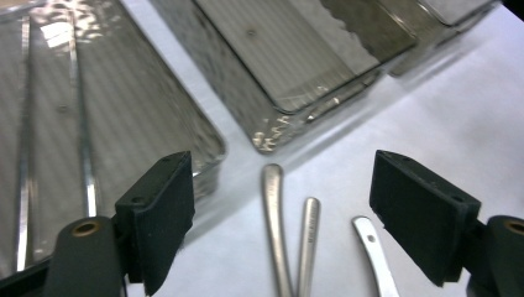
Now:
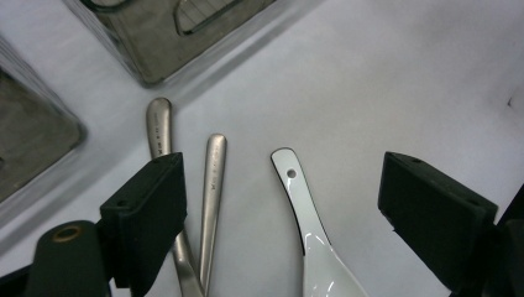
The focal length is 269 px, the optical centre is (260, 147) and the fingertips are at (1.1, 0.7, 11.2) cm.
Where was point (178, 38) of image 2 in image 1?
[301, 125]
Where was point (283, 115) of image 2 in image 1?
[362, 190]
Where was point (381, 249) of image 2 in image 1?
out of view
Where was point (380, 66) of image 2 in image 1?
[435, 160]
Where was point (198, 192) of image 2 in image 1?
[296, 243]
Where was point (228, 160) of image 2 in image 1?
[320, 219]
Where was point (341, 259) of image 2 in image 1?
out of view
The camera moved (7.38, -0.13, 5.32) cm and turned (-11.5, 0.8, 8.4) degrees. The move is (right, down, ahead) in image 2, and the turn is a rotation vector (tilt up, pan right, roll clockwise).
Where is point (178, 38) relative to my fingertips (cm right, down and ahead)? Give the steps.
In image 1: (301, 125)
Lens distortion: small
Without the rotation = (301, 125) rotated by (11.5, -0.8, -8.4) degrees = (291, 63)
Shift in x = 291 - 178 = 113 px
Pixels from centre = 291 - 260 = 31 px
Depth = (focal length * move right - pixels from centre * move ahead) / shift = (269 * 7.38 - 31 * 5.32) / 113 = (1985.22 - 164.92) / 113 = 1820.3 / 113 = 16.1 cm
Right of the camera = (x - centre x) * depth / focal length = (178 - 260) * 16.1 / 269 = -4.9 cm
Down from the camera = (y - centre y) * depth / focal length = (38 - 147) * 16.1 / 269 = -6.5 cm
Offset = (right, down, depth) - fingertips = (-4.9, -6.5, 16.1) - (1.1, 0.7, 11.2) = (-6.0, -7.2, 4.9) cm
Between the fingers? no
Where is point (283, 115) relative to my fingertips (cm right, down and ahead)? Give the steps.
In image 1: (362, 190)
Lens distortion: small
Without the rotation = (362, 190) rotated by (11.5, -0.8, -8.4) degrees = (358, 121)
Shift in x = 358 - 283 = 75 px
Pixels from centre = 358 - 260 = 98 px
Depth = (focal length * move right - pixels from centre * move ahead) / shift = (269 * 7.38 - 98 * 5.32) / 75 = (1985.22 - 521.36) / 75 = 1463.86 / 75 = 19.5 cm
Right of the camera = (x - centre x) * depth / focal length = (283 - 260) * 19.5 / 269 = 1.7 cm
Down from the camera = (y - centre y) * depth / focal length = (115 - 147) * 19.5 / 269 = -2.3 cm
Offset = (right, down, depth) - fingertips = (1.7, -2.3, 19.5) - (1.1, 0.7, 11.2) = (0.6, -3.0, 8.3) cm
Between the fingers? no
